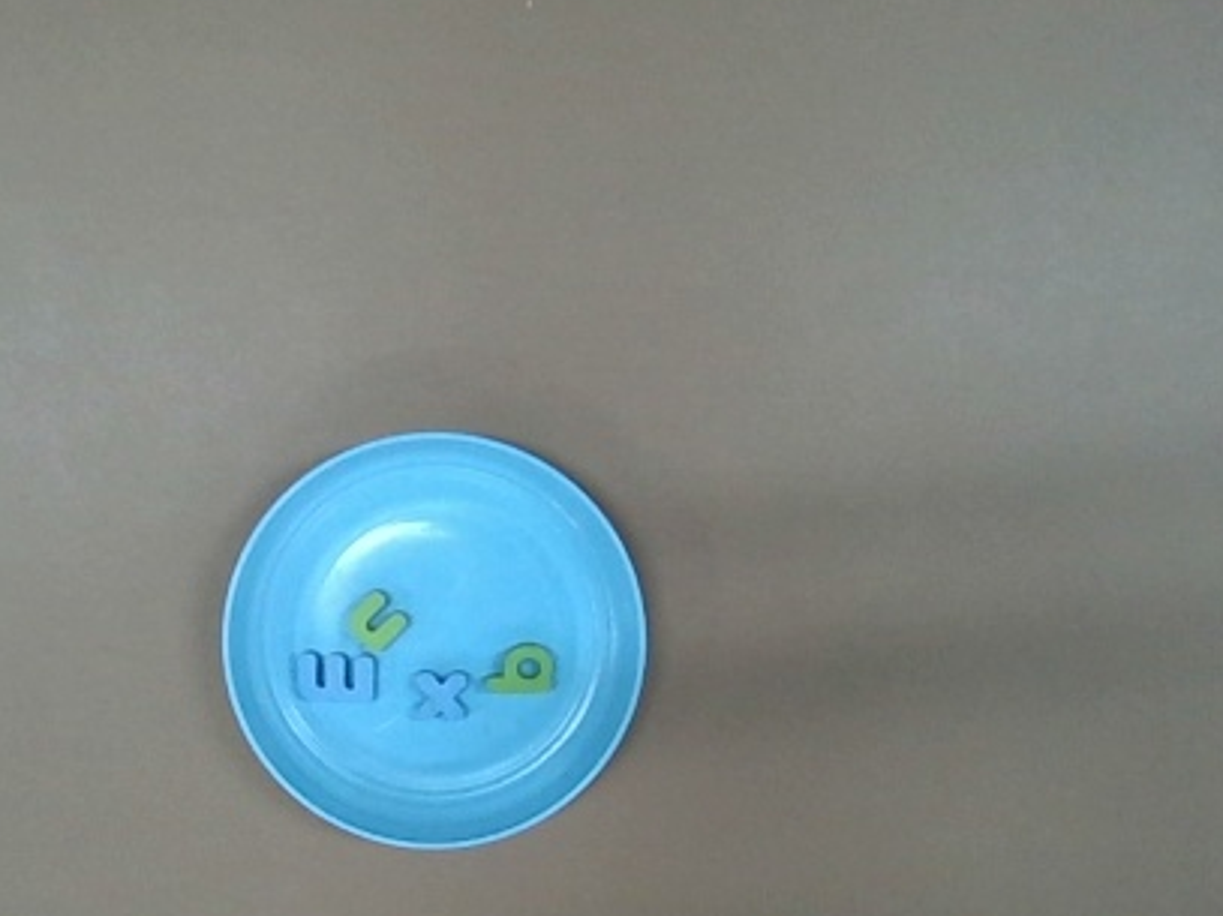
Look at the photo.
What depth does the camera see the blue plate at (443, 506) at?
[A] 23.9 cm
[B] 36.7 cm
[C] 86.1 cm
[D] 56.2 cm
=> D
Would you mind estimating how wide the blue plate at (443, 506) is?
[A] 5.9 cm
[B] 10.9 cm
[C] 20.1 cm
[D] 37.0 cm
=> C
